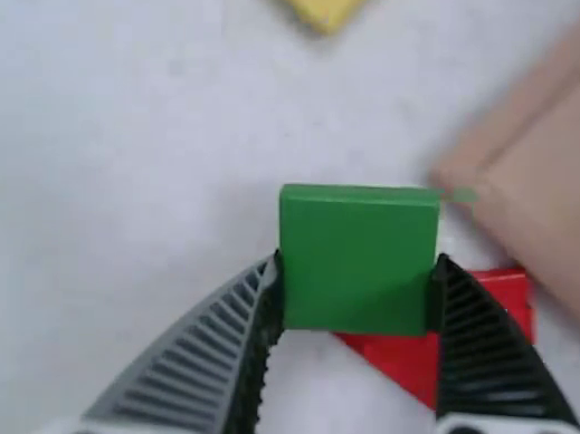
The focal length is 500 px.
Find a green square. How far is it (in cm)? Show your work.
Position in the image: (359, 240)
Endpoints: (283, 257), (432, 262)
Size in the image = √((432 − 283)² + (262 − 257)²) = 149 px
Real size ≈ 3.5 cm
Depth = focal length × real size ÷ size in the image = 500 × 3.5 ÷ 149 = 11.7 cm
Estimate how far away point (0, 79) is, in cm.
16.4
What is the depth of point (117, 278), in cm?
16.6
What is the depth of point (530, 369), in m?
0.086
